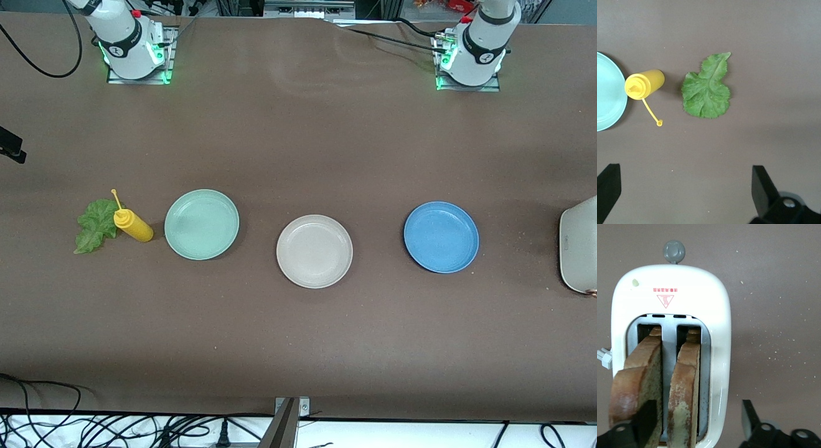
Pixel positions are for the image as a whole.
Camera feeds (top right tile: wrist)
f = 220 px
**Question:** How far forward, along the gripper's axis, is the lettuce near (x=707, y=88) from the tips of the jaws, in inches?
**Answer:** Roughly 14.6 in ahead of the tips.

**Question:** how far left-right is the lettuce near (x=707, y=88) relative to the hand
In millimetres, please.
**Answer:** About 24 mm right.

